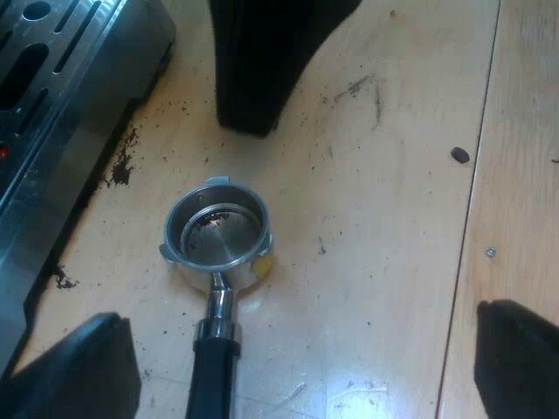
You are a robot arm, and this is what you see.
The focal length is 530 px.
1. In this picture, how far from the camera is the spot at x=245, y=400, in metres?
The camera is 0.29 m from the spot at x=245, y=400.
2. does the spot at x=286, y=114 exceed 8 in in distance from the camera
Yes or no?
yes
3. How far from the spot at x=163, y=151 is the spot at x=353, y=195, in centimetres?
Around 13 cm, point to point.
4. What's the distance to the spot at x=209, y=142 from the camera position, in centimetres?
Looks like 37 cm.
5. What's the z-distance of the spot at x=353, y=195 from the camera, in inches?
Depth: 14 in.
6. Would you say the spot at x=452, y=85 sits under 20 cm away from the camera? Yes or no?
no
